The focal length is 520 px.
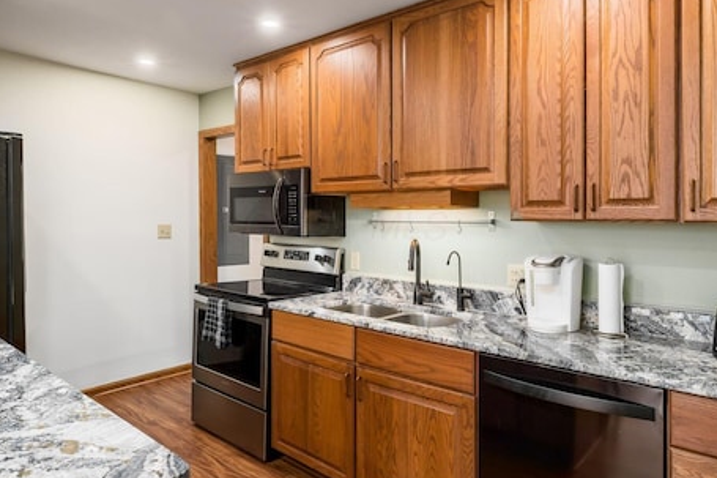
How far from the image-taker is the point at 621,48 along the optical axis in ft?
6.25

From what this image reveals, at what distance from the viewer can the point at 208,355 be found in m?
3.19

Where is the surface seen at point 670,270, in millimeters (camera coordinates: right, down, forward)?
(1230, 123, 2082)

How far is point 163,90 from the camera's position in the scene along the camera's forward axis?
416 cm

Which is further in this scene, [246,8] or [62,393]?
[246,8]

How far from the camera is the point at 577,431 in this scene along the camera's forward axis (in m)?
1.72

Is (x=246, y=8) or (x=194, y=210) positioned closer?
(x=246, y=8)

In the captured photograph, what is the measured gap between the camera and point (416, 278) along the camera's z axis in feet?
9.17

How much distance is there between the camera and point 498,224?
2.58 meters

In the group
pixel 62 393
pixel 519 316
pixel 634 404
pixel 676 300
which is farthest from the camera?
pixel 519 316

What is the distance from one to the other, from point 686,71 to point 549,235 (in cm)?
87

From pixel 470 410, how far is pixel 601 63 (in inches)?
55.0

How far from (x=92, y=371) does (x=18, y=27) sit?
7.72ft

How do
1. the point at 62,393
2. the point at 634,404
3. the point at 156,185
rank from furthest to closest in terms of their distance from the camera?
the point at 156,185 > the point at 634,404 > the point at 62,393

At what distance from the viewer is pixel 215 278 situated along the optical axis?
14.7 feet

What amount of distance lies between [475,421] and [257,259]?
3476mm

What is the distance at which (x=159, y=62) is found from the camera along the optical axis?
3.47 meters

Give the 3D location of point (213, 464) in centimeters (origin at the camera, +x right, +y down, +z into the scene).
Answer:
(-79, 122, 284)

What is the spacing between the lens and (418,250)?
275 cm

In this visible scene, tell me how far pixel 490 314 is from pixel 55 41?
295 centimetres

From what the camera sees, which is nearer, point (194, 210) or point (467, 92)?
point (467, 92)

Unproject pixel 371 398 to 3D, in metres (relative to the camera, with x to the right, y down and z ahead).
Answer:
(0.06, 0.71, 2.34)

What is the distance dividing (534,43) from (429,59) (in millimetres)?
515
